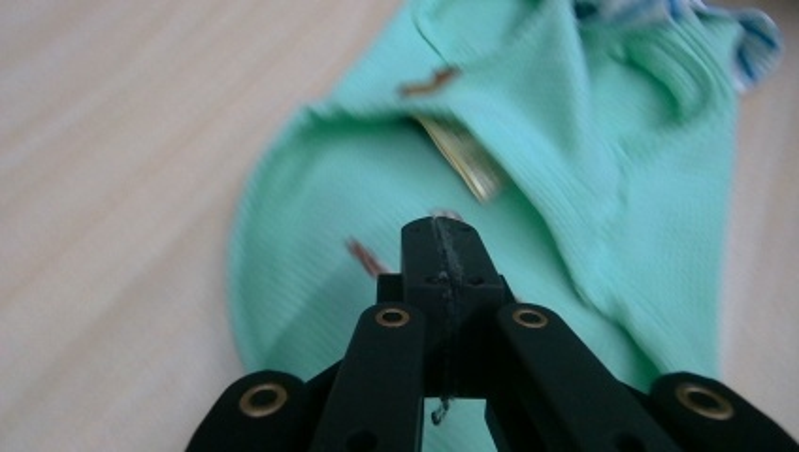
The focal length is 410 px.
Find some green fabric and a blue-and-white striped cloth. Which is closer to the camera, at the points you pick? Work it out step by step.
Green fabric: pixel (592, 247), depth ≈ 14.6 cm
Blue-and-white striped cloth: pixel (758, 51), depth ≈ 19.6 cm
Compare the depths: 14.6 < 19.6
Closer to the camera: green fabric
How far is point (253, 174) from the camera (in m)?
0.155
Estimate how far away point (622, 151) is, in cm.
16.9
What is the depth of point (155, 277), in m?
0.138
